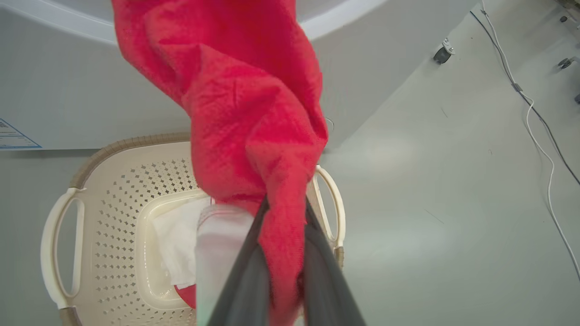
Is it point (x=530, y=265) or point (x=93, y=61) that's closer to the camera? Reply in plain English.
Of point (x=530, y=265) and point (x=93, y=61), the camera is closer to point (x=93, y=61).
For point (x=337, y=146) and point (x=59, y=43), how much farther from the camera is the first? Reply in plain English.
Along the optical axis, point (x=337, y=146) is offset behind point (x=59, y=43) by 34.2 cm.
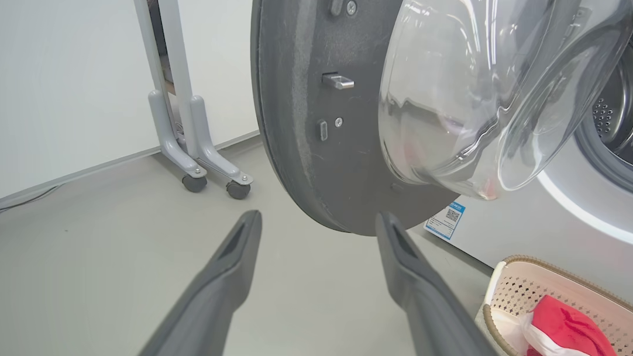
Is it point (x=95, y=299) or point (x=263, y=107) that's closer to the camera? Reply in plain English.
Of point (x=95, y=299) and point (x=263, y=107), the camera is closer to point (x=263, y=107).
For point (x=166, y=219) and point (x=599, y=253), how much farther from the camera is the first? Reply in plain English.
Along the optical axis, point (x=166, y=219) is offset behind point (x=599, y=253) by 24.8 cm.
